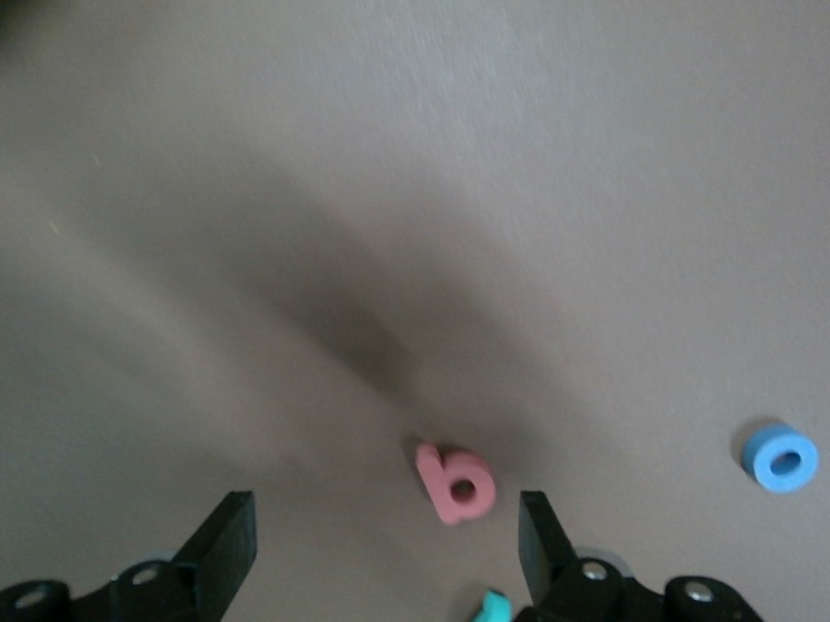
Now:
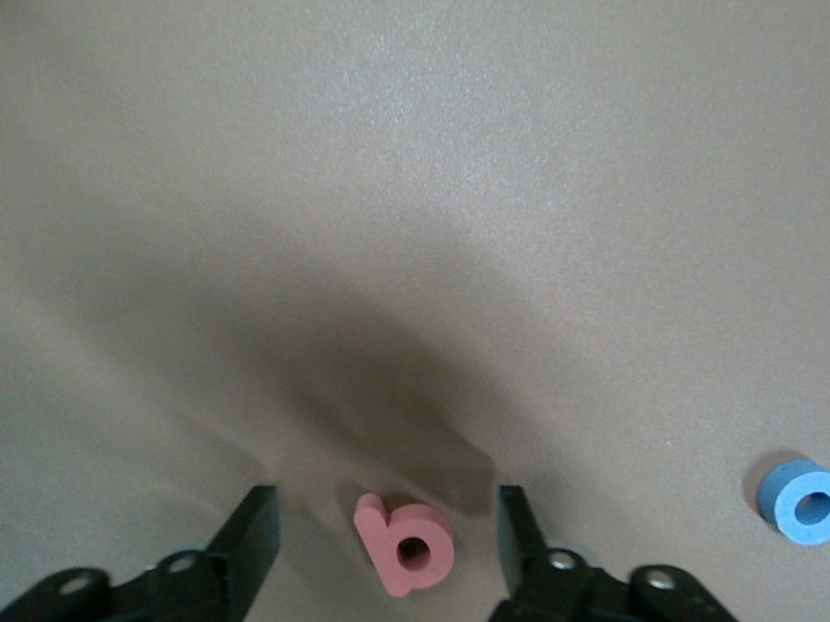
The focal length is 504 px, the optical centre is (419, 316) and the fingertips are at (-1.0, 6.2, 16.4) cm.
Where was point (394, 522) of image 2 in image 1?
[448, 466]
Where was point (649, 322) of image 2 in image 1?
[647, 297]
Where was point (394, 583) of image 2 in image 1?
[448, 514]
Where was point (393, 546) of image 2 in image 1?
[447, 485]
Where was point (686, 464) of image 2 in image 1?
[684, 425]
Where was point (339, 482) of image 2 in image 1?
[402, 432]
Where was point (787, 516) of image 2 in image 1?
[764, 469]
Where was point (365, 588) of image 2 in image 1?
[422, 517]
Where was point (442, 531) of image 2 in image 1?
[486, 474]
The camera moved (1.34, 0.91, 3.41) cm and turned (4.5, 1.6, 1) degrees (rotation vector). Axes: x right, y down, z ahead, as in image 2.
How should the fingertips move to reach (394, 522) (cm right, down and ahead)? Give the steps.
Match in image 1: (448, 466)
Lens distortion: small
Corrected for the turn = (448, 466) rotated by (-4.5, -1.6, -1) degrees = (438, 510)
Parallax in x = 438 - 394 = 44 px
Pixels from centre = 438 - 419 = 19 px
Depth = (focal length * move right - pixels from centre * move ahead) / parallax = (504 * 1.34 - 19 * 3.41) / 44 = (675.36 - 64.79) / 44 = 610.57 / 44 = 13.9 cm
Right of the camera = (x - centre x) * depth / focal length = (394 - 419) * 13.9 / 504 = -0.7 cm
Down from the camera = (y - centre y) * depth / focal length = (522 - 316) * 13.9 / 504 = 5.7 cm
Offset = (right, down, depth) - fingertips = (-0.7, 5.7, 13.9) - (-1.0, 6.2, 16.4) = (0.3, -0.5, -2.5) cm
Between the fingers? yes
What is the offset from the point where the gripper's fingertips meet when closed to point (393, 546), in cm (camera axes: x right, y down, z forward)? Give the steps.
Match in image 1: (447, 485)
Lens distortion: small
Corrected for the turn = (447, 485) rotated by (-4.5, -1.6, -1) degrees = (437, 530)
Parallax in x = 437 - 393 = 44 px
Pixels from centre = 437 - 419 = 18 px
Depth = (focal length * move right - pixels from centre * move ahead) / parallax = (504 * 1.34 - 18 * 3.41) / 44 = (675.36 - 61.38) / 44 = 613.98 / 44 = 14.0 cm
Right of the camera = (x - centre x) * depth / focal length = (393 - 419) * 14.0 / 504 = -0.7 cm
Down from the camera = (y - centre y) * depth / focal length = (546 - 316) * 14.0 / 504 = 6.4 cm
Offset = (right, down, depth) - fingertips = (-0.7, 6.4, 14.0) - (-1.0, 6.2, 16.4) = (0.3, 0.2, -2.4) cm
Between the fingers? yes
